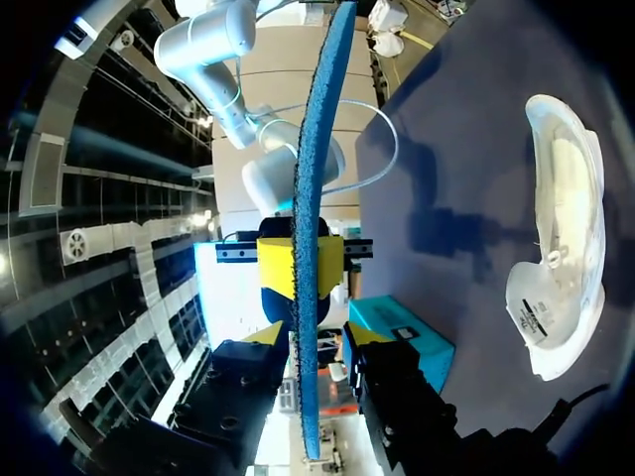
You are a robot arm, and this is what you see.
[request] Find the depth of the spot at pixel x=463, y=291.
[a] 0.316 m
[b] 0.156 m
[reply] [a]
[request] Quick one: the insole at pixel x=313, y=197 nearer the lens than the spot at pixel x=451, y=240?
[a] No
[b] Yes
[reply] [b]
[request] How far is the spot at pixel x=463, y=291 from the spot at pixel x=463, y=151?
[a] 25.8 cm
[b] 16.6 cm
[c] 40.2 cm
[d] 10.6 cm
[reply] [a]
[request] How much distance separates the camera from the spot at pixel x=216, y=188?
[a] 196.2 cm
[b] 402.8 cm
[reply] [a]
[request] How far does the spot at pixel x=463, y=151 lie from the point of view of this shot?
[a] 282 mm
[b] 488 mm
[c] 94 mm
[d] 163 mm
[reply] [a]
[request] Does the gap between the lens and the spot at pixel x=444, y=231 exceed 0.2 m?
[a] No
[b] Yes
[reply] [b]
